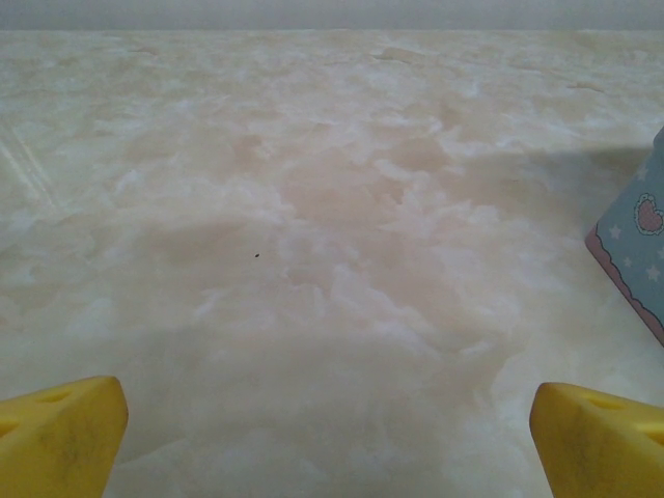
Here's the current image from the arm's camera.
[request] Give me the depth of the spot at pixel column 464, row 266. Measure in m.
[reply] Maybe 0.202 meters.
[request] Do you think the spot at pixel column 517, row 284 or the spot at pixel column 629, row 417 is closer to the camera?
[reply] The spot at pixel column 629, row 417 is closer to the camera.
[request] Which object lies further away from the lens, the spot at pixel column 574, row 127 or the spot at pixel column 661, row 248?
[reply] The spot at pixel column 574, row 127 is further away.
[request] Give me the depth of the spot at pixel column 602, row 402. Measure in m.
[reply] It's roughly 0.080 meters from the lens.
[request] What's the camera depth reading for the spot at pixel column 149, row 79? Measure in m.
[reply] It's roughly 0.316 meters from the lens.
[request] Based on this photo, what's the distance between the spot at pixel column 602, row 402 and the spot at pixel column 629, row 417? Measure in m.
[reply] Around 0.007 meters, point to point.
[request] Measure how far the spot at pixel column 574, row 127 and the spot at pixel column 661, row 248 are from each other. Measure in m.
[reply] About 0.149 meters.
